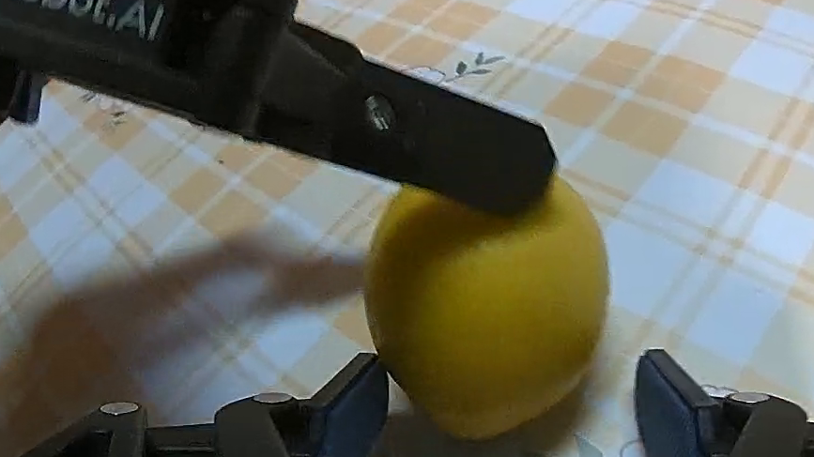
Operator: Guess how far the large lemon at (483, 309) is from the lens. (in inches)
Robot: About 4.7 in
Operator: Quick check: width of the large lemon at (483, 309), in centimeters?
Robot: About 4.5 cm
